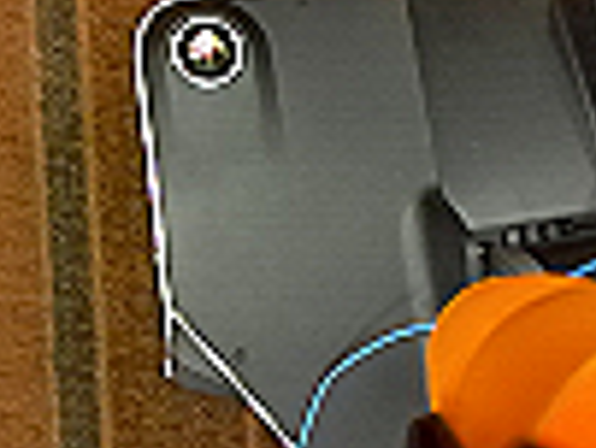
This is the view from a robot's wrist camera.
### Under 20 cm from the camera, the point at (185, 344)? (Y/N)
N.

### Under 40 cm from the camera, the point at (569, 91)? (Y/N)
N.

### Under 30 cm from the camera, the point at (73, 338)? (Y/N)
N.

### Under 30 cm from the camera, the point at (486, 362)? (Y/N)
Y.

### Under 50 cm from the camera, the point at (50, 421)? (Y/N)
N.

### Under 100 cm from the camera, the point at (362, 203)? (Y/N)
Y.

